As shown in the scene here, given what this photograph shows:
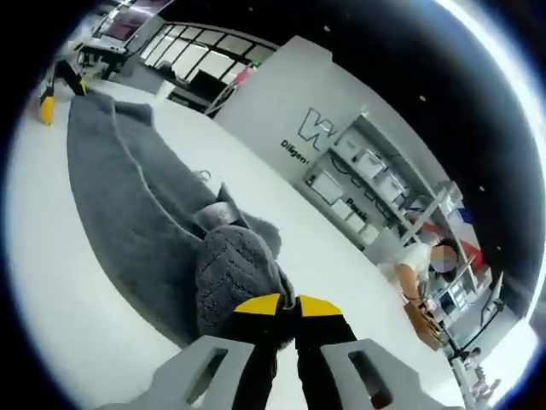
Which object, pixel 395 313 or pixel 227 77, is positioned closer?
pixel 395 313

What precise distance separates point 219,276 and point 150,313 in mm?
64

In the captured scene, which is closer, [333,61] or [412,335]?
[412,335]

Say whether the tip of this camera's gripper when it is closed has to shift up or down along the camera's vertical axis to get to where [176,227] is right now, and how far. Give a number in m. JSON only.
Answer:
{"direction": "up", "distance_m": 0.039}

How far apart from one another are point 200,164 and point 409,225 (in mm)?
2355

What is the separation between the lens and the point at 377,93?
2114mm

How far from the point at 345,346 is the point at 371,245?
62.83 inches

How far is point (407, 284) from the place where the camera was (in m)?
0.89

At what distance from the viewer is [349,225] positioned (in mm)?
2174

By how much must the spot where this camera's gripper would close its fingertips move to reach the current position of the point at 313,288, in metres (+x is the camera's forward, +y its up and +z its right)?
(0.168, -0.077, 0.044)

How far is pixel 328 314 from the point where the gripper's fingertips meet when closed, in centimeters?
4.8

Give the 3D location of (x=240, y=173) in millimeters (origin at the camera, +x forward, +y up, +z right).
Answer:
(510, 113, -121)

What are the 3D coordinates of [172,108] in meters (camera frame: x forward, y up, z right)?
(0.579, 0.451, -0.471)

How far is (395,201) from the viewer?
239.3 cm

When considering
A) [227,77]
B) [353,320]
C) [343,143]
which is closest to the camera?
[353,320]

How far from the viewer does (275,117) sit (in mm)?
2443

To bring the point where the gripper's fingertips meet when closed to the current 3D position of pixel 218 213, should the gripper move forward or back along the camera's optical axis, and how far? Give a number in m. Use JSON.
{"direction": "forward", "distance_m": 0.078}

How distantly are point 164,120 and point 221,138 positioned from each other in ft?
1.04

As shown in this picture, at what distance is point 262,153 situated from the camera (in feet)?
8.56

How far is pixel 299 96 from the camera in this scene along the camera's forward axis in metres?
2.32

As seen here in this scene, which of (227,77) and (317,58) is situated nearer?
(317,58)

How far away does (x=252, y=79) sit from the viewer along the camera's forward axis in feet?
7.37

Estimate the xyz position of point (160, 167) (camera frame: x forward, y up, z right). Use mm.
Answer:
(235, 71, -193)

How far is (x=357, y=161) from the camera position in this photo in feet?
6.25

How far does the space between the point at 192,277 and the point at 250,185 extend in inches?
14.61

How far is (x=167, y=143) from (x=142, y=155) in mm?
117

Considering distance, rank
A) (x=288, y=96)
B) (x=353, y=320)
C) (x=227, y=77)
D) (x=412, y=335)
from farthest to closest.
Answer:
(x=227, y=77), (x=288, y=96), (x=412, y=335), (x=353, y=320)
